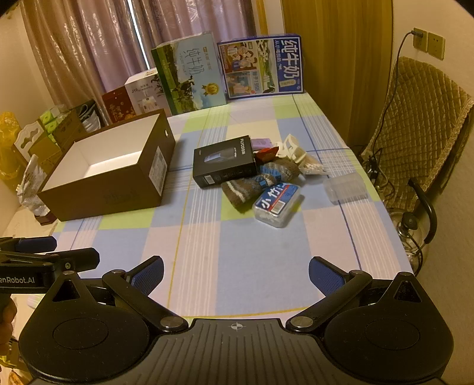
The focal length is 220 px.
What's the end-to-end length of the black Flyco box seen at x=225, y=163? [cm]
13.0 centimetres end to end.
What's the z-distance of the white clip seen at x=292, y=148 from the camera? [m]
About 0.429 metres from the camera.
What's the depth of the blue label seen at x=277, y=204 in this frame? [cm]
Roughly 36.5 centimetres from the viewpoint.
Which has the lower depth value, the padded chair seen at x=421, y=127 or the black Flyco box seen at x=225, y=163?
The closer one is the black Flyco box.
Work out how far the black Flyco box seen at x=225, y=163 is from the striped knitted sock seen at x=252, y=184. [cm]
About 7.4 centimetres.
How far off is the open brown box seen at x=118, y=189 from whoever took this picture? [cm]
I'd say 40.7 centimetres.
